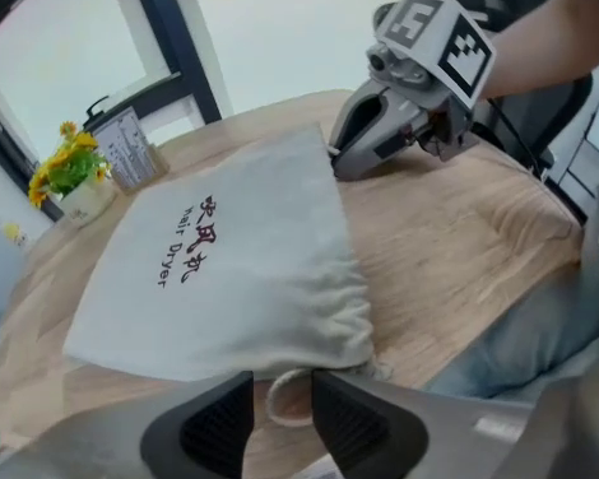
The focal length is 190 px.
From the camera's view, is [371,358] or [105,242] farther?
[105,242]

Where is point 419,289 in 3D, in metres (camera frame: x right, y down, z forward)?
(0.082, 0.031, 0.117)

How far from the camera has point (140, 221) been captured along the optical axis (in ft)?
0.684

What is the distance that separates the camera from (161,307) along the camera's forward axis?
121mm

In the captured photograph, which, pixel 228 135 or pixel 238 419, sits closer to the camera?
pixel 238 419

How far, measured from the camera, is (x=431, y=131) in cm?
17.8

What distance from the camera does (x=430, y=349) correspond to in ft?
0.299

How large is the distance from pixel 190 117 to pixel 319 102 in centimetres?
58.8

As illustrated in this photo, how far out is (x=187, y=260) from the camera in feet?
0.485

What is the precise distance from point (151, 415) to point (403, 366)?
122mm

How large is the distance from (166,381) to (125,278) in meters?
0.123

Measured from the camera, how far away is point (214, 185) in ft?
0.684

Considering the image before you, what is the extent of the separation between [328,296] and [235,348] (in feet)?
0.204

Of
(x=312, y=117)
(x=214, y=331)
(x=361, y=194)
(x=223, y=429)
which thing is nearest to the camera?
(x=223, y=429)

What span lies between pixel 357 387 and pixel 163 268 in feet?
0.574

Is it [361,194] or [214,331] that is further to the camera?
[361,194]

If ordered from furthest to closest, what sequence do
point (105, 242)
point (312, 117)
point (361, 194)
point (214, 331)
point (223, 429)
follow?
point (312, 117) → point (105, 242) → point (361, 194) → point (214, 331) → point (223, 429)

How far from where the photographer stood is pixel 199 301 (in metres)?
0.119

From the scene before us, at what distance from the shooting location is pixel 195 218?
0.600 feet

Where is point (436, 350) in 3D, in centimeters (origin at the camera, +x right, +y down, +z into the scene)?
(8.4, 6.2, 9.0)

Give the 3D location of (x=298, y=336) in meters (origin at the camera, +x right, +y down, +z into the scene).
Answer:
(0.000, 0.054, 0.098)

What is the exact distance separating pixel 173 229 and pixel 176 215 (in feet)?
0.078

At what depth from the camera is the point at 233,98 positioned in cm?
76.5
